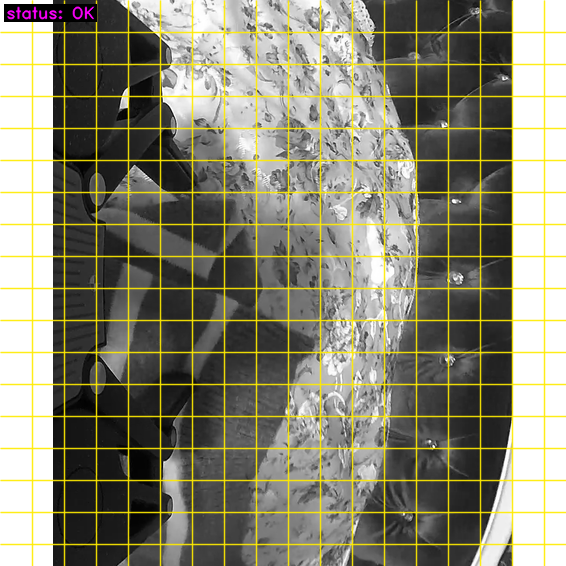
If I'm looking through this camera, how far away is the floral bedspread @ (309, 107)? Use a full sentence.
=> The floral bedspread @ (309, 107) lies at roughly 7.9 inches from the camera.
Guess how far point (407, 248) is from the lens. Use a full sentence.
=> Point (407, 248) sits 11.4 inches from the camera.
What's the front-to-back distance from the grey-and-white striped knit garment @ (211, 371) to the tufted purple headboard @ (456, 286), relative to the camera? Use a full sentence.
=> The difference in camera distance, the tufted purple headboard @ (456, 286) minus the grey-and-white striped knit garment @ (211, 371), is 7.0 inches.
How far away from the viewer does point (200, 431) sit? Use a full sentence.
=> Point (200, 431) sits 5.1 inches from the camera.
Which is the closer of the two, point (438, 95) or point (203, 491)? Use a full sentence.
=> Between point (438, 95) and point (203, 491), the one closer to the camera is point (203, 491).
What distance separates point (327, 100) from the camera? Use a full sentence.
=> From the viewpoint of this photo, point (327, 100) is 8.5 inches away.
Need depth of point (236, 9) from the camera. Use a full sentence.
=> The distance between the lens and point (236, 9) is 6.1 inches.
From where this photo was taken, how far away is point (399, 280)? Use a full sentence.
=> From the look of it, point (399, 280) is 11.1 inches from the camera.
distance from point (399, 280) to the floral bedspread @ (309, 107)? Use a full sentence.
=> The floral bedspread @ (309, 107) lies at a distance from point (399, 280) of about 6.7 inches.
